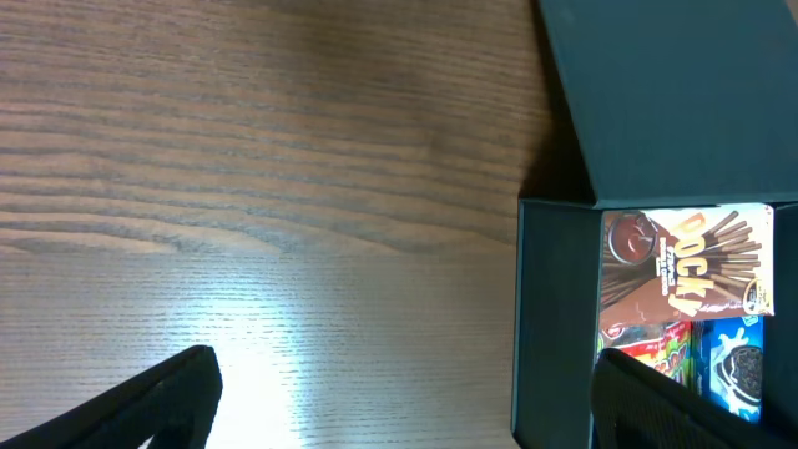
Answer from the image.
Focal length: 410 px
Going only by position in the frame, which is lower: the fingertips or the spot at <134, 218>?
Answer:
In the frame, the fingertips appear lower than the spot at <134, 218>.
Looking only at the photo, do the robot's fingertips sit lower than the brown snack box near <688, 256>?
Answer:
Yes.
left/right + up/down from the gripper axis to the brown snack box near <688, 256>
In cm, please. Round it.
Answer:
To line the gripper up with the brown snack box near <688, 256> in its own frame, it should move 18 centimetres to the right and 5 centimetres down.
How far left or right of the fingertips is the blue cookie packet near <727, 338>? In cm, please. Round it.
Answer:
Roughly 23 centimetres to the right.
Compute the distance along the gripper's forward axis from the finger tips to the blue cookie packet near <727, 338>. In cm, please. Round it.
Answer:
15 centimetres or so.
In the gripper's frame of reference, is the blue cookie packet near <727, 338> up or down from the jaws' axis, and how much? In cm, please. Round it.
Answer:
The up/down move of the end effector in its own frame that lines it up with the blue cookie packet near <727, 338> is 13 centimetres down.
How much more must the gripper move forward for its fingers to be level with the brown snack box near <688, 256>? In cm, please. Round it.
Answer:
Close to 14 centimetres.
